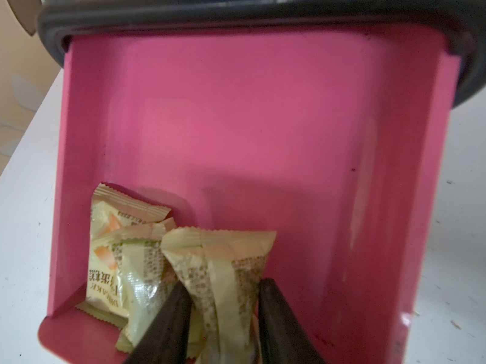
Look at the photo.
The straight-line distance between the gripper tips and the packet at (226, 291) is 0.9 inches.
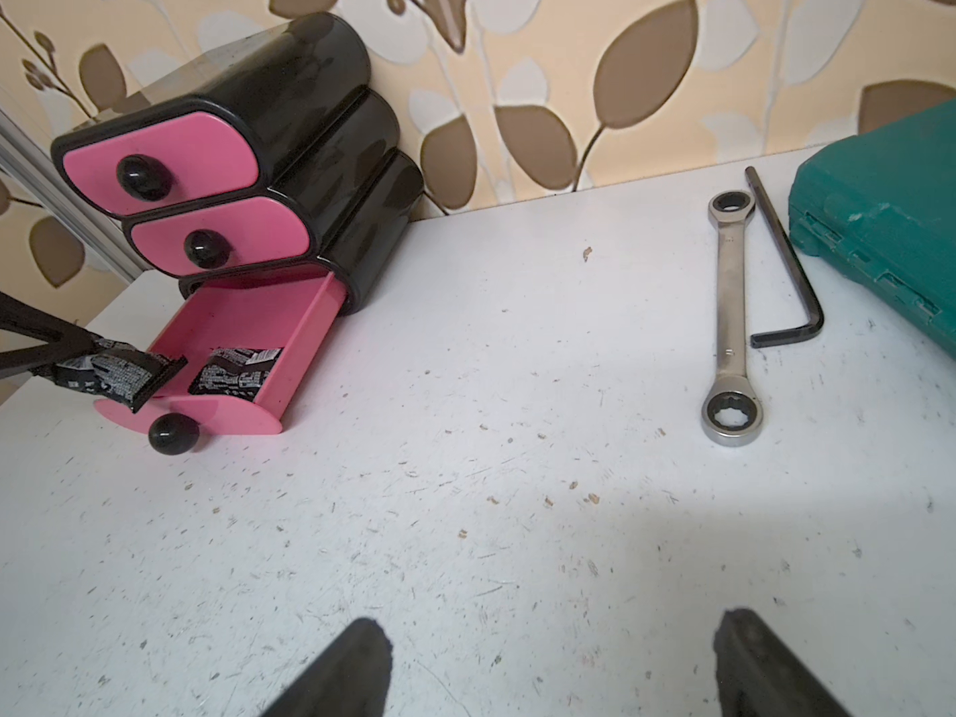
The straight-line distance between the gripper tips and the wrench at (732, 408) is 8.3 inches.
